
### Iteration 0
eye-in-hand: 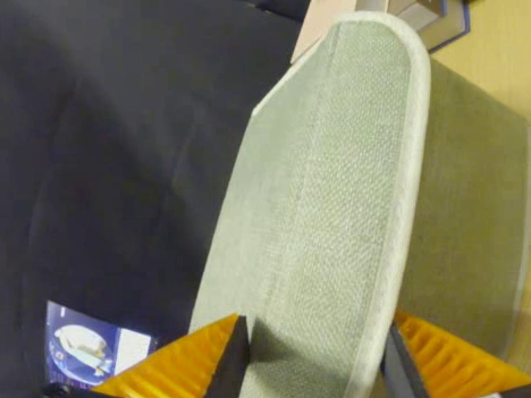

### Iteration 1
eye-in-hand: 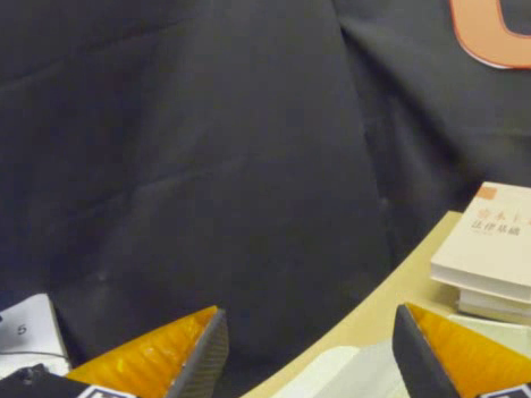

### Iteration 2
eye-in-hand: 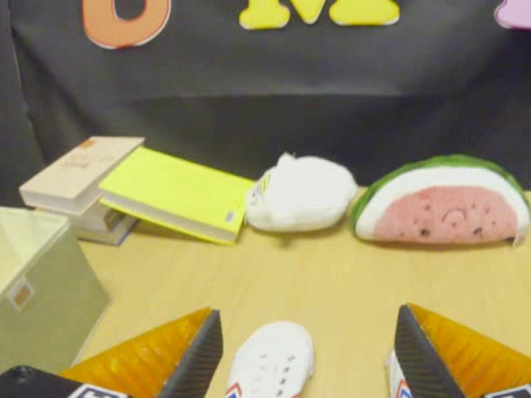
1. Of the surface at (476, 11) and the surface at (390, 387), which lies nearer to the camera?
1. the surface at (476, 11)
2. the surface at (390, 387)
2
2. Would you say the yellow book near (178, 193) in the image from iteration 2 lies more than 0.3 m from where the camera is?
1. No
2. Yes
2
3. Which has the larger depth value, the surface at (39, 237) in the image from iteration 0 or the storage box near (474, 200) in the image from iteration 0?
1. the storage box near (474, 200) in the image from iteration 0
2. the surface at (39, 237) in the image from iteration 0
2
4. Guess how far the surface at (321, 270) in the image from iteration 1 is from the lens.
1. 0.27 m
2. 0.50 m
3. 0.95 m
3
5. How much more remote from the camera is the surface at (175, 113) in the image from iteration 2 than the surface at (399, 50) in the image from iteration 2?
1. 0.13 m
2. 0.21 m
2
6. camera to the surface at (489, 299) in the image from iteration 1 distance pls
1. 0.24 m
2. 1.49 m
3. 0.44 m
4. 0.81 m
3
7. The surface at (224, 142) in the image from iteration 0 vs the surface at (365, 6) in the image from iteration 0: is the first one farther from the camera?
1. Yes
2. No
1
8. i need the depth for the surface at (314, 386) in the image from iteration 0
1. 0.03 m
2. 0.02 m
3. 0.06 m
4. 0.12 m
4
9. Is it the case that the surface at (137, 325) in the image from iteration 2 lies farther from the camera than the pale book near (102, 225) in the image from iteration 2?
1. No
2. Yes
1
